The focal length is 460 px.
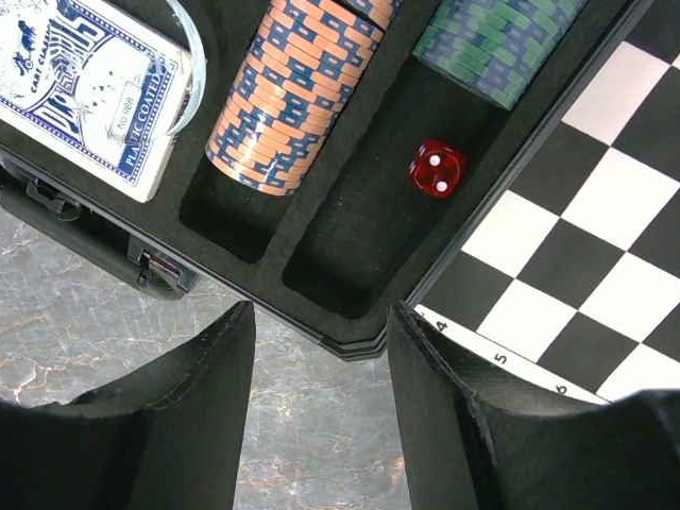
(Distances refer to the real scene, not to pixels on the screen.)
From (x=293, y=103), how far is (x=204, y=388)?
104 mm

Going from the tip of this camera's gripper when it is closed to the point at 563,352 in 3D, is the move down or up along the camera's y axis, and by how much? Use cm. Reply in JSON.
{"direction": "down", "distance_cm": 3.5}

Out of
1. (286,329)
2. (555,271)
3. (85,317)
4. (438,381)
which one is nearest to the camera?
(438,381)

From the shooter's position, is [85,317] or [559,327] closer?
[559,327]

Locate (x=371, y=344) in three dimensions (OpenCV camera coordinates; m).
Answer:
(0.014, 0.040, 0.205)

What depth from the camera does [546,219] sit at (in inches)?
8.82

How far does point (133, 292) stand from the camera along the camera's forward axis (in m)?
0.280

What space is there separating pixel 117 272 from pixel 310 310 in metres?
0.120

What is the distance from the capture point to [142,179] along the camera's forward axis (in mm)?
186

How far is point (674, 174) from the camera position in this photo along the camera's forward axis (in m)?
0.209

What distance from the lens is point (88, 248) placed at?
245 millimetres

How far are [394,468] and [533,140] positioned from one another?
0.226 metres

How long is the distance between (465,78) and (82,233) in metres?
0.209

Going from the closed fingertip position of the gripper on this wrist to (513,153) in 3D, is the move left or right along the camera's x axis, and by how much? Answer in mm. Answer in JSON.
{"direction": "right", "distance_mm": 69}

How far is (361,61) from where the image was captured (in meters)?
0.156

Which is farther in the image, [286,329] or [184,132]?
[286,329]

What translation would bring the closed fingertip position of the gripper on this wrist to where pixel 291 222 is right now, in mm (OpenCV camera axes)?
(-13, -31, 39)

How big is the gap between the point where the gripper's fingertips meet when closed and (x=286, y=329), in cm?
12.8

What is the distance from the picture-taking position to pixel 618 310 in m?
0.235

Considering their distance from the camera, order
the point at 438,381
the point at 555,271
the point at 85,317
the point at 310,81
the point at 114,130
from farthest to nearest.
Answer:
the point at 85,317, the point at 555,271, the point at 114,130, the point at 310,81, the point at 438,381

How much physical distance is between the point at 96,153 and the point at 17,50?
47 millimetres

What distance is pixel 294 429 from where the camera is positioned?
29.9cm

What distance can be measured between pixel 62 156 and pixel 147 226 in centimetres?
4.6

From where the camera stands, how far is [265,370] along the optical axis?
28.5 centimetres

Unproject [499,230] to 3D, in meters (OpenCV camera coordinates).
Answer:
(0.079, -0.012, 0.230)

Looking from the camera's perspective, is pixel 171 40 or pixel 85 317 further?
pixel 85 317

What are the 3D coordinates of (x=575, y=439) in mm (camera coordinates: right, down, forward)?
(22, 18, 44)
